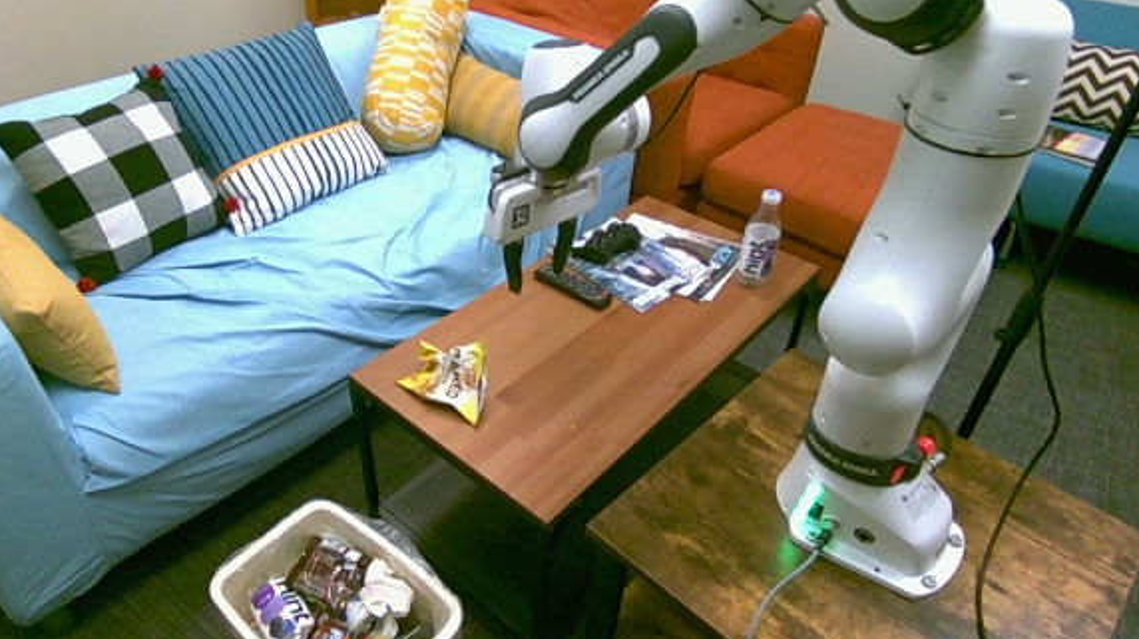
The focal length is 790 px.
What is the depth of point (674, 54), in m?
0.780
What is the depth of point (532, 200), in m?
1.062
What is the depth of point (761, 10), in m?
0.755
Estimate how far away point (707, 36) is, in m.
0.775
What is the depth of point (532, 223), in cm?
107.8
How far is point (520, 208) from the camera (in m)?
1.051
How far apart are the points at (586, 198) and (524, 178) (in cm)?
12.8
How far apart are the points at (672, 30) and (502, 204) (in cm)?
33.5
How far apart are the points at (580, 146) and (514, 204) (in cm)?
18.0
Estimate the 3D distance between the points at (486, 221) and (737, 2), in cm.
43.1
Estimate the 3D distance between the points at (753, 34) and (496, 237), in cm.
41.6
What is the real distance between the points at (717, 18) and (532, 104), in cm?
22.8
